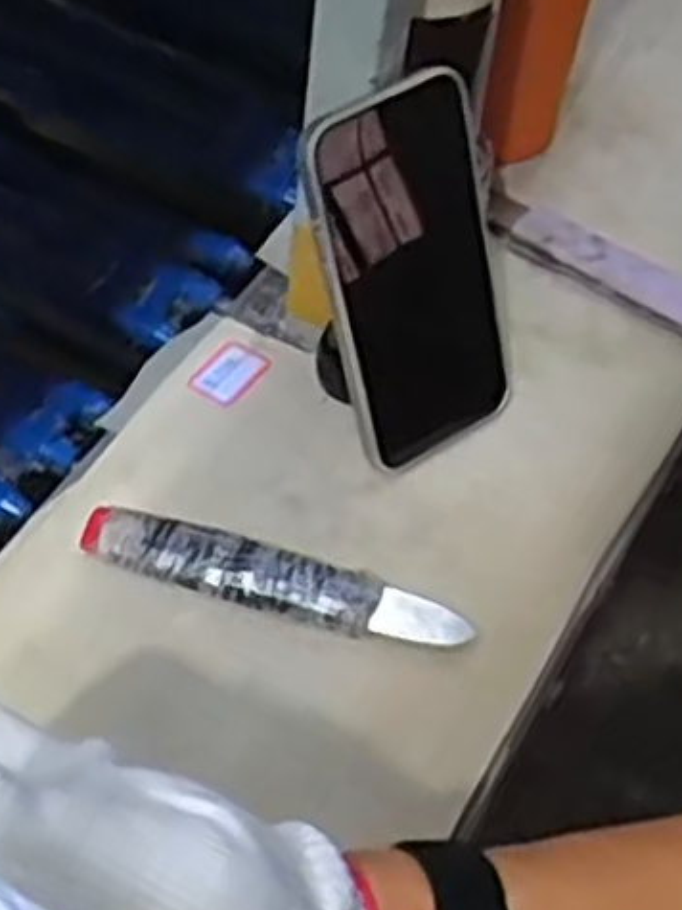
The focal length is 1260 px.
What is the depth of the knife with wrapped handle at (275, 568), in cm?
53.1
